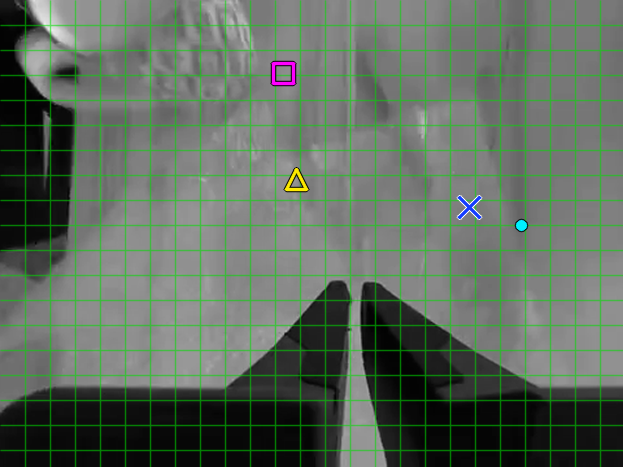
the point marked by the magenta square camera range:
0.215 m
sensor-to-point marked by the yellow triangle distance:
0.214 m
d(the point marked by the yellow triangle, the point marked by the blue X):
0.085 m
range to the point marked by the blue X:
0.194 m
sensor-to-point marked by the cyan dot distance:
0.189 m
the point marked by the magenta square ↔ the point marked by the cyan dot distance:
0.137 m
